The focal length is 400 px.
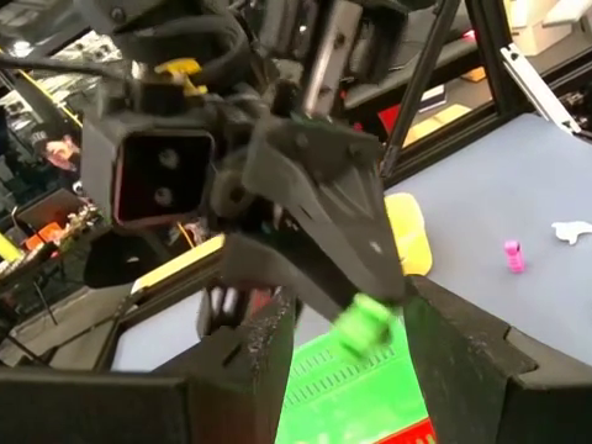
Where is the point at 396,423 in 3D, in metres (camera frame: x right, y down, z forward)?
(0.080, 0.161, 0.314)

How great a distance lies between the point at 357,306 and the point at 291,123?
7.3 centimetres

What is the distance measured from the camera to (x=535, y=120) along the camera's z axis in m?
0.57

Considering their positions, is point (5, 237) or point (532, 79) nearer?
point (532, 79)

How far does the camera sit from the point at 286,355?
0.09m

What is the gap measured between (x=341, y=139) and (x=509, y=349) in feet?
0.37

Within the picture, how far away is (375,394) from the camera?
1.130ft

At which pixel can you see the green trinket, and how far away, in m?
(368, 323), 0.120 m

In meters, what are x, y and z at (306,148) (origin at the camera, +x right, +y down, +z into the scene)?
(0.004, -0.029, 0.156)

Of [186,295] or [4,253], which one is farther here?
[4,253]

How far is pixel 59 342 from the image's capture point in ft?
9.78

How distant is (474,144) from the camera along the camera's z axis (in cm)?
59.8

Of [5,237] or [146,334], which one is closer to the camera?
[146,334]

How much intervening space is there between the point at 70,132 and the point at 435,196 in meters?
2.57

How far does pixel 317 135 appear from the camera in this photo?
156 mm

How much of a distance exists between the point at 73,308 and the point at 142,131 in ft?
12.52

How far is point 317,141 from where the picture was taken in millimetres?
157

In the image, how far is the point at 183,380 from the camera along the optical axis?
0.04 m
